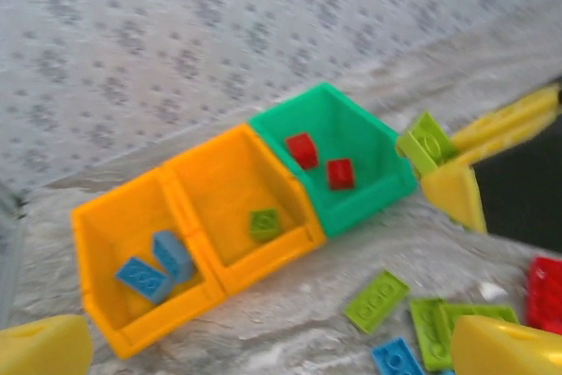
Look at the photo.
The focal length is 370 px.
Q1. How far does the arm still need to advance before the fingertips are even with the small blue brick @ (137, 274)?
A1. About 10.9 inches.

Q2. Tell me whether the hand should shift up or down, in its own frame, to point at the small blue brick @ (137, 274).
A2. Down.

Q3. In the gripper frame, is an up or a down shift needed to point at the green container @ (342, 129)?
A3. Down.

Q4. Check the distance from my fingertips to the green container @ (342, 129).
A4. About 17.0 inches.

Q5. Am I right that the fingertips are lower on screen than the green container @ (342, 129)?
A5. Yes.

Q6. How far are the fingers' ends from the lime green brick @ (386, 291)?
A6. About 12.1 inches.

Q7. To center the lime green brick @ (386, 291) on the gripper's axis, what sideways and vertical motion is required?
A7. Right: 4.7 inches / down: 6.8 inches.

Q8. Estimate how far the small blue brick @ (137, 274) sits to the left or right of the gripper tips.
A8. Left: 6.0 inches.

